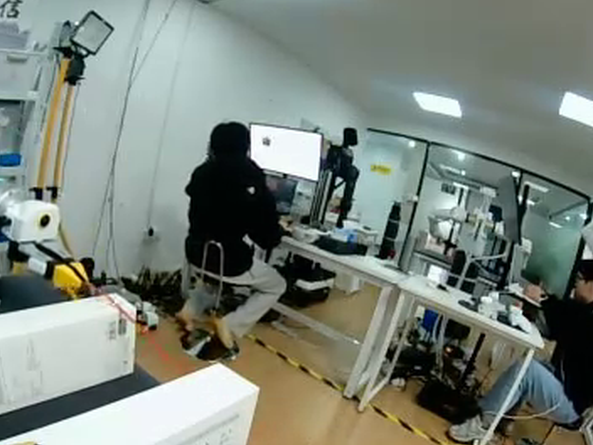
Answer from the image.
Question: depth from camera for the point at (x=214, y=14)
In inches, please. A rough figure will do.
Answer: Looking through the camera, the point at (x=214, y=14) is about 118 in away.

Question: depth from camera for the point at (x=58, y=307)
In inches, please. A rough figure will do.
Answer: Looking through the camera, the point at (x=58, y=307) is about 15 in away.

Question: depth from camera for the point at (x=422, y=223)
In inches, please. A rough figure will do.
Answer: Looking through the camera, the point at (x=422, y=223) is about 229 in away.

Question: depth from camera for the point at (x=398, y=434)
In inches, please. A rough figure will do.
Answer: Looking through the camera, the point at (x=398, y=434) is about 63 in away.

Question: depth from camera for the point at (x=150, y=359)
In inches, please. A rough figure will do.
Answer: Looking through the camera, the point at (x=150, y=359) is about 68 in away.

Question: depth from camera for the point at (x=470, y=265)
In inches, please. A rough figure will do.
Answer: Looking through the camera, the point at (x=470, y=265) is about 106 in away.

